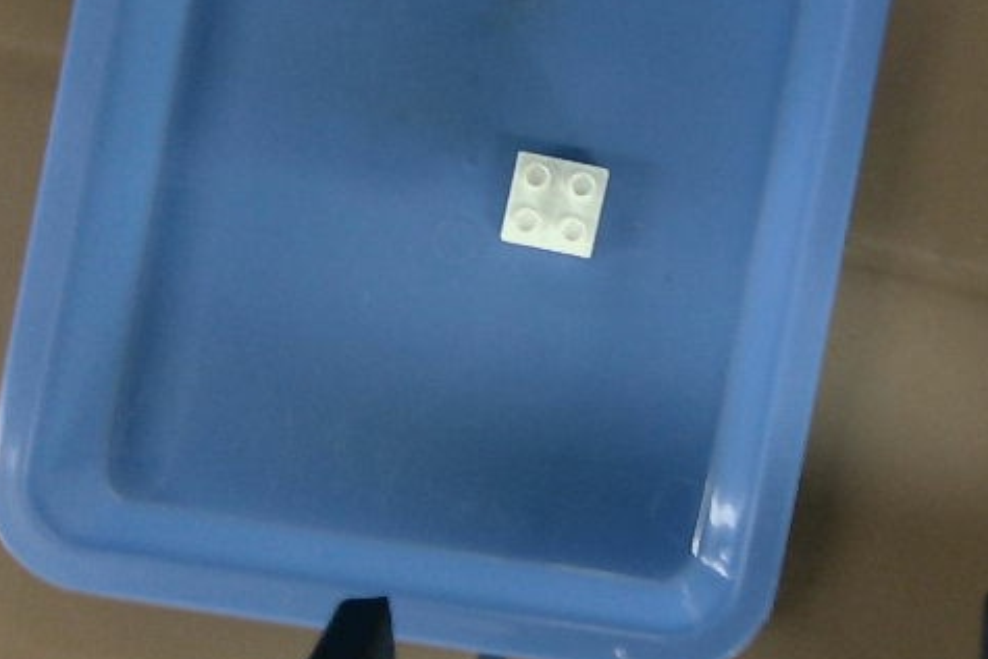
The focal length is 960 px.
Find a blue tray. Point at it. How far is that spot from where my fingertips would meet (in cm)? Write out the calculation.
Where the fingertips would meet: pixel (691, 607), depth ≈ 16.0 cm
Blue tray: pixel (294, 391), depth ≈ 35.2 cm
Forward = object depth − fingertip depth = 35.2 − 16.0 = 19.2 cm
Right of the fingertips ≈ -13.0 cm
Down from the fingertips ≈ -1.0 cm
Total distance = √(forward² + right² + down²) = √(19.2² + (-13.0)² + (-1.0)²) = 23.2 cm
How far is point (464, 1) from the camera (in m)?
0.354
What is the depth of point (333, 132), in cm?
35.2
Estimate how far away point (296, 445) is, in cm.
35.2
